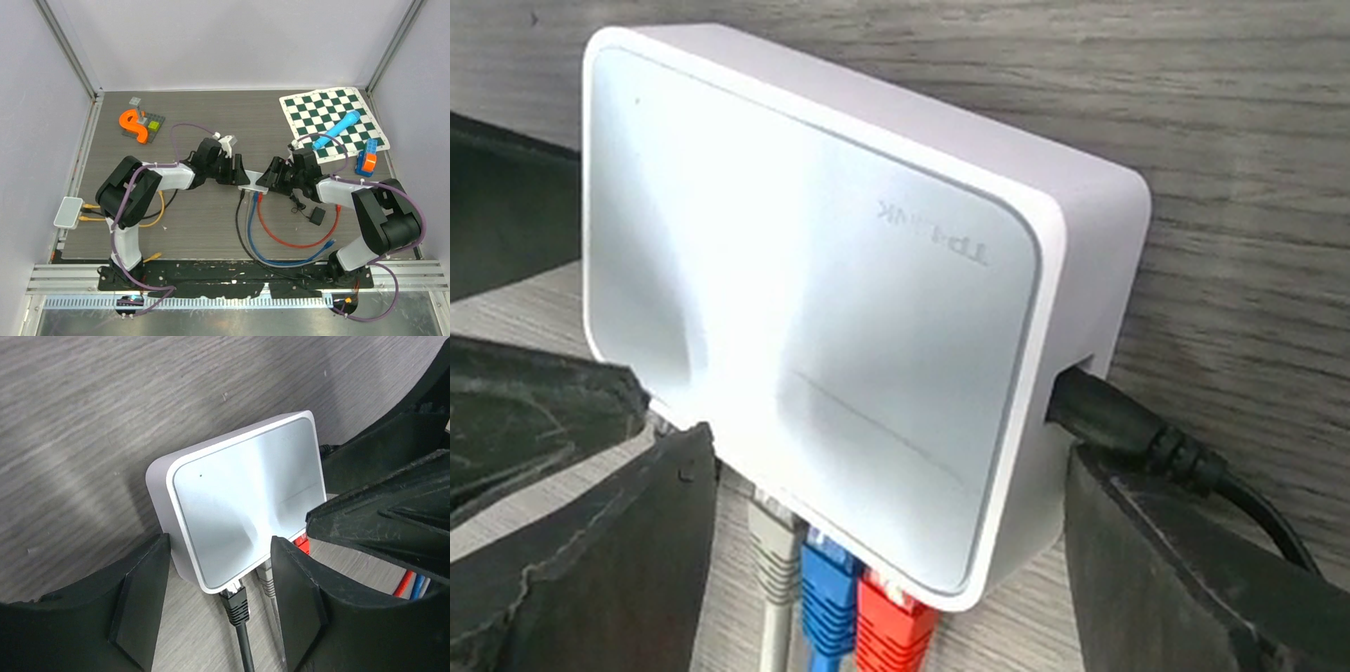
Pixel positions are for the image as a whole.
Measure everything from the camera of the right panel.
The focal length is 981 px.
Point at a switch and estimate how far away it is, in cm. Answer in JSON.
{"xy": [840, 309], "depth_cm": 14.3}
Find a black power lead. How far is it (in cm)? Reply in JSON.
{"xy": [1157, 456], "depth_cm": 12.8}
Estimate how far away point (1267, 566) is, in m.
0.091
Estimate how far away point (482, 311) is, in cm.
27.8
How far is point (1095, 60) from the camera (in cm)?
13.3
